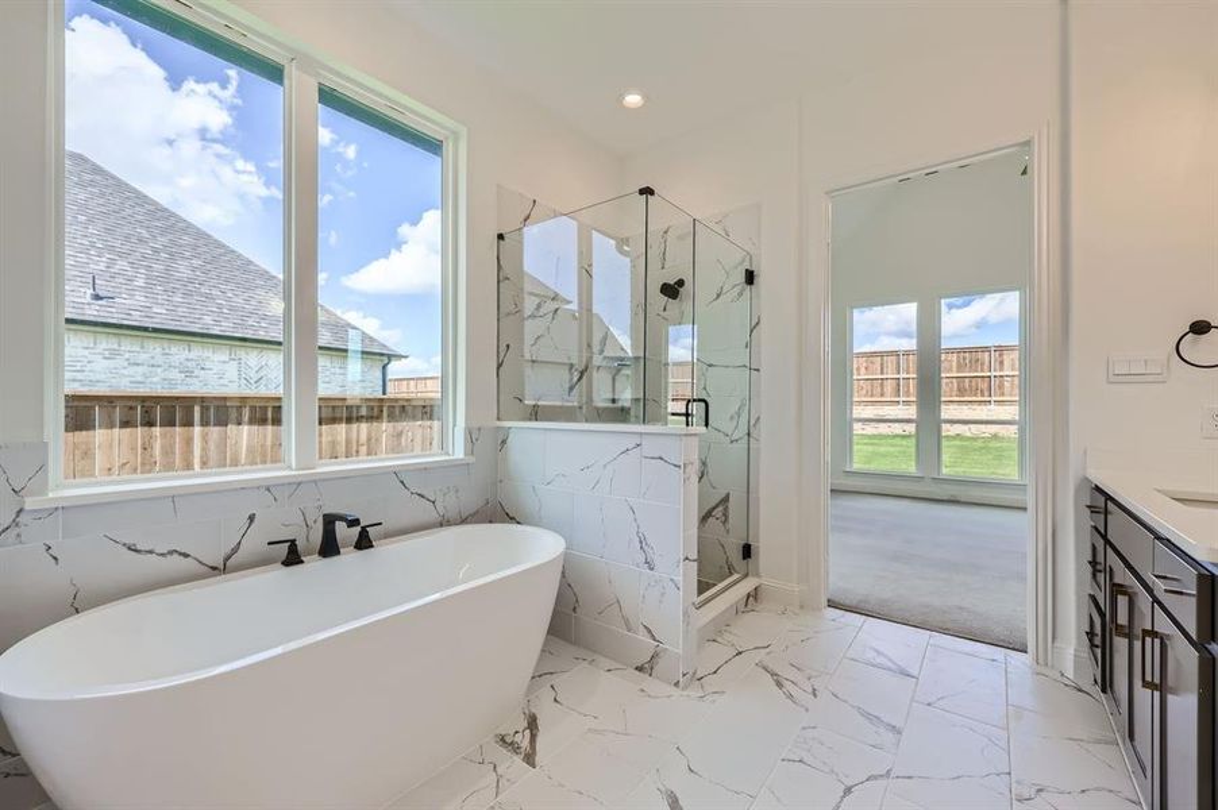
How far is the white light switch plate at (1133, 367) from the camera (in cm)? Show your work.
Endpoints: (1106, 369), (1168, 368)
Actual size ≈ 24.1 cm
Size in the image = √((1168 - 1106)² + (369 - 368)²) = 62 px
Focal length ≈ 510 px
Depth = focal length · actual size / size in the image = 510 · 24.1 / 62 = 198.2 cm
